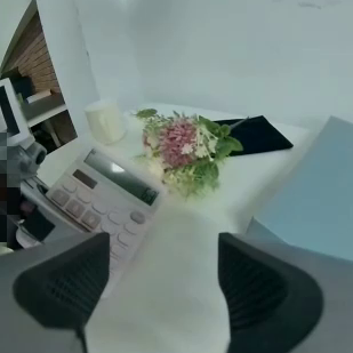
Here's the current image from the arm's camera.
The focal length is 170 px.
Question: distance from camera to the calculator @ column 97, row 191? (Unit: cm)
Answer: 16.6 cm.

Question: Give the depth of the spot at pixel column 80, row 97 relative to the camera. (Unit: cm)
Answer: 61.1 cm.

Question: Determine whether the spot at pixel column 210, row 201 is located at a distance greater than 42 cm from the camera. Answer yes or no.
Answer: No.

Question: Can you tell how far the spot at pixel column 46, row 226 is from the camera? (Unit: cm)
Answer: 12.6 cm.

